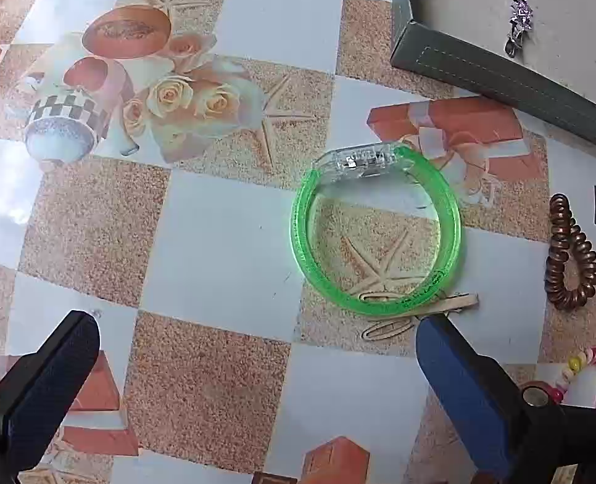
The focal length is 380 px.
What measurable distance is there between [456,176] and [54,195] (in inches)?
7.75

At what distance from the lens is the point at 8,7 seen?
0.540ft

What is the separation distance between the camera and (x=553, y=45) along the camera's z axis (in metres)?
0.196

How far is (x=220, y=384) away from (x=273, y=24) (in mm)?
179

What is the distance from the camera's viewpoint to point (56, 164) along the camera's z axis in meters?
0.156

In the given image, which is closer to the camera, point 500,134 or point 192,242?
point 192,242

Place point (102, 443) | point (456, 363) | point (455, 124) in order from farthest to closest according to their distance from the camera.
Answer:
point (455, 124) → point (102, 443) → point (456, 363)

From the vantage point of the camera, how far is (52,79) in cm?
16.1

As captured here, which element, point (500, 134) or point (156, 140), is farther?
point (500, 134)

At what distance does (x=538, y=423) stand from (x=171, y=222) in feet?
0.497

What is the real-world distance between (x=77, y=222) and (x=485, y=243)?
0.195 m

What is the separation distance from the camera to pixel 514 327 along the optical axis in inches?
6.67

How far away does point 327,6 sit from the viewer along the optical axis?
184 mm

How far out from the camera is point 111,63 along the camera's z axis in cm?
16.6

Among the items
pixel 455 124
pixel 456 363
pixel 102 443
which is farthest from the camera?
pixel 455 124

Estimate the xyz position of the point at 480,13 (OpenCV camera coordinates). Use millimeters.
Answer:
(122, -141, 192)

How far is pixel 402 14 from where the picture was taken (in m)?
0.159

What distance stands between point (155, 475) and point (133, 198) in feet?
0.424

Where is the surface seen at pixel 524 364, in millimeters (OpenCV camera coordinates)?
(119, 66, 167)

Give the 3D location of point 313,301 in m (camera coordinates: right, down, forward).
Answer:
(0.007, 0.025, 0.161)

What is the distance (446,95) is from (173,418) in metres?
0.207

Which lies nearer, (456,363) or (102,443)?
(456,363)

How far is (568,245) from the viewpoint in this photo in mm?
155
